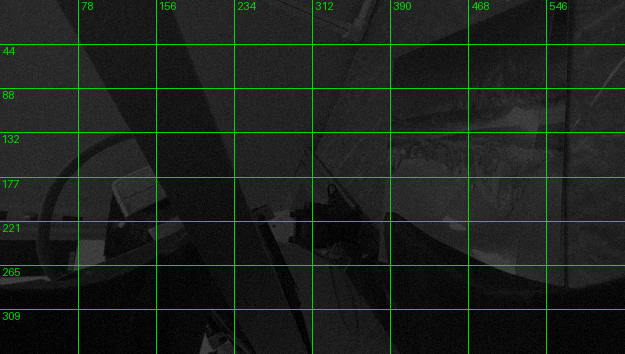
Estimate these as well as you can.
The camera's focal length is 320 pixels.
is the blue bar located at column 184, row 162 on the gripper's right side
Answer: No.
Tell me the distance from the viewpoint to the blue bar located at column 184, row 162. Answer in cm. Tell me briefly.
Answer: Somewhere near 8.8 centimetres.
